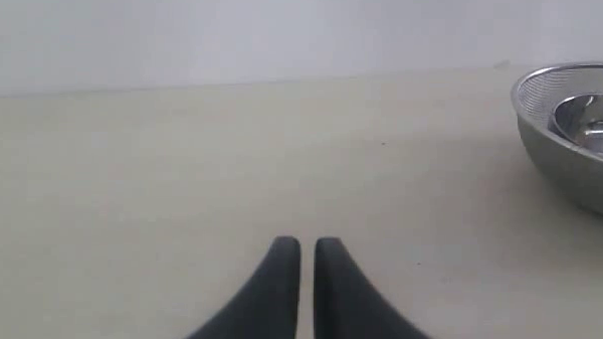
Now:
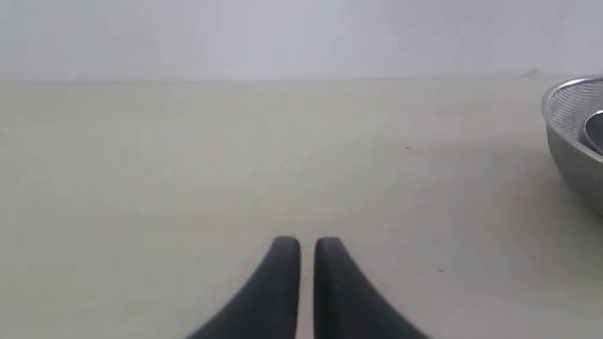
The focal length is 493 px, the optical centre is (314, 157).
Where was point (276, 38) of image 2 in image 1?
[249, 41]
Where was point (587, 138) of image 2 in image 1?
[556, 125]
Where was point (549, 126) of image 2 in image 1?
[519, 115]
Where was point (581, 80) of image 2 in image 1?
[549, 69]
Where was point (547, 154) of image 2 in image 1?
[519, 143]
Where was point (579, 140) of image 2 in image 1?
[548, 128]
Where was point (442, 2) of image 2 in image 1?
out of view
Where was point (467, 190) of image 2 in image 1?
[444, 183]
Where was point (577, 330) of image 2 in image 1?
[555, 314]
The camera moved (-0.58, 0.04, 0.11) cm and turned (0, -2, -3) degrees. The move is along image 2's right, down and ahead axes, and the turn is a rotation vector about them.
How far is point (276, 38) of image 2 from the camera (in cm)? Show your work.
Match in image 1: (249, 41)
Lens distortion: small
With the camera's turn undone = (249, 41) rotated by (0, 2, 3) degrees = (273, 39)
Parallax in x = 273 − 276 = -3 px, too small to triangulate
Estimated depth ≈ 64.9 cm
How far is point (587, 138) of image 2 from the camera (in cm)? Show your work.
Match in image 1: (556, 125)
Lens distortion: small
With the camera's turn undone = (556, 125) rotated by (0, 2, 3) degrees = (579, 138)
Parallax in x = 579 − 587 = -8 px, too small to triangulate
Estimated depth ≈ 42.9 cm
